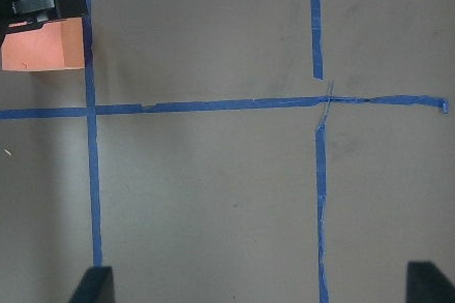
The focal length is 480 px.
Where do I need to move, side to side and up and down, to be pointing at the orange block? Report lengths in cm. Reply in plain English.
Approximately 17.3 centimetres to the left and 7.9 centimetres up.
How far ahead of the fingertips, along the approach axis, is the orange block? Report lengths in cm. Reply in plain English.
Something like 29.6 centimetres.
